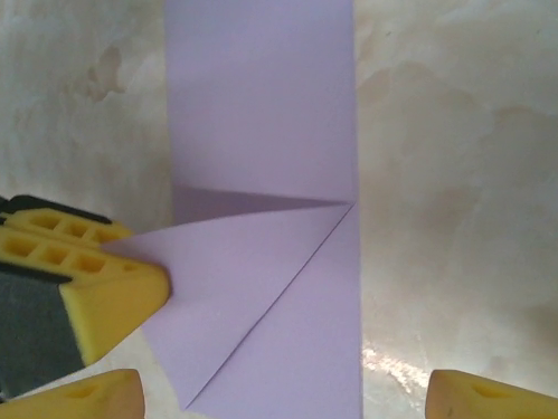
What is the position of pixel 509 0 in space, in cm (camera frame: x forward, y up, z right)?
(10.8, 5.1, 5.6)

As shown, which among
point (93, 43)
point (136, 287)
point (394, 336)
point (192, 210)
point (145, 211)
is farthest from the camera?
point (93, 43)

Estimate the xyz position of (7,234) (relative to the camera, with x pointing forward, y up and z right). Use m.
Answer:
(0.156, -0.009, -0.097)

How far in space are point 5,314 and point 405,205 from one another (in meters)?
0.13

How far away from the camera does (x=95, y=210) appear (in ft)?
0.87

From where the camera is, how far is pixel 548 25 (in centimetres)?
10.3

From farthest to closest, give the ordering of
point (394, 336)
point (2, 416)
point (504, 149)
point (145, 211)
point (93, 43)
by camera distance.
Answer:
point (93, 43) > point (145, 211) > point (394, 336) > point (504, 149) > point (2, 416)

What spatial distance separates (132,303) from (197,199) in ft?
0.18

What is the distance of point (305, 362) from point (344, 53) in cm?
10.7

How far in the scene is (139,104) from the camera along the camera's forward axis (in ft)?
0.74

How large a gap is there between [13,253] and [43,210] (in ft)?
0.09

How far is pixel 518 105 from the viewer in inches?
4.23

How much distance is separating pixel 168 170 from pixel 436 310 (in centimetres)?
13.9

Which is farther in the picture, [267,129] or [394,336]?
[267,129]

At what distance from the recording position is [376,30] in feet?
0.44

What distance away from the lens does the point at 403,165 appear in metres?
0.13

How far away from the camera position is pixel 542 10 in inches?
4.07

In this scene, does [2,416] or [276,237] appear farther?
[276,237]

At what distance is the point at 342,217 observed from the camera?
0.473 ft

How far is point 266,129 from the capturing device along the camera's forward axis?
16.5 cm

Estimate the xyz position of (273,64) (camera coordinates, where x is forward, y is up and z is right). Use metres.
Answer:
(0.162, 0.053, -0.002)

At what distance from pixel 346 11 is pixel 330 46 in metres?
0.01
